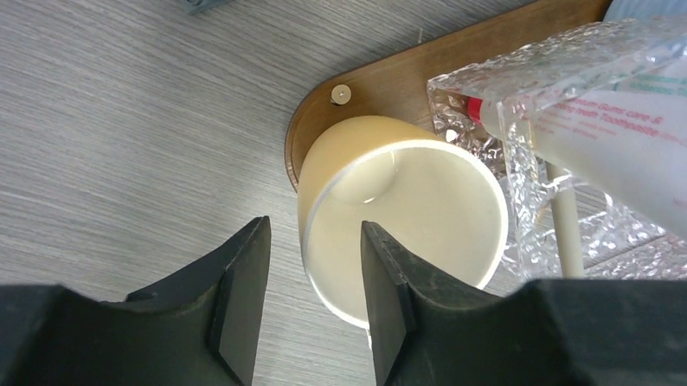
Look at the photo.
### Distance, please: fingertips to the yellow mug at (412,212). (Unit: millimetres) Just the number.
78

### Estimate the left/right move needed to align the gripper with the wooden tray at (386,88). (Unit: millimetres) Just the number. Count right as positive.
43

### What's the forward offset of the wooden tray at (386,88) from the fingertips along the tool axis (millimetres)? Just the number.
103

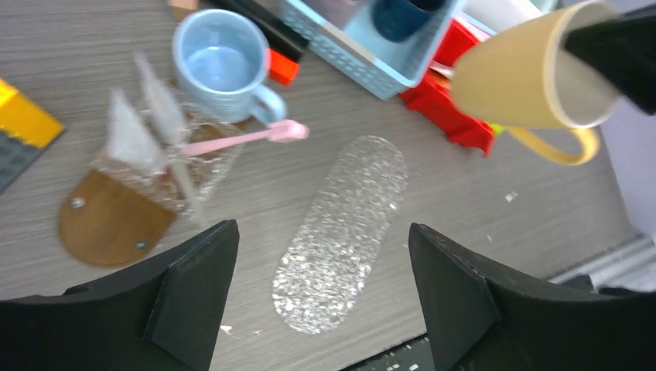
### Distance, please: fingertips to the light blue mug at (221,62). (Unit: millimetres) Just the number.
338

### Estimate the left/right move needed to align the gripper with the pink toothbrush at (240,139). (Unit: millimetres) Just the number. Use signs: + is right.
-77

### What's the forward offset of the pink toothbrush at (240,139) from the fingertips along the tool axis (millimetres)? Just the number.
152

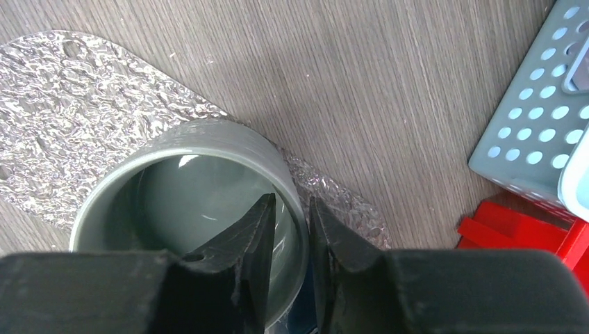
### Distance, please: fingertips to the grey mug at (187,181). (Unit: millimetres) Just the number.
75

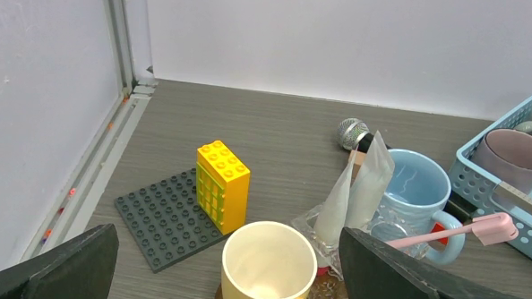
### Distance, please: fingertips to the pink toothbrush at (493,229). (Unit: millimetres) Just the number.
266

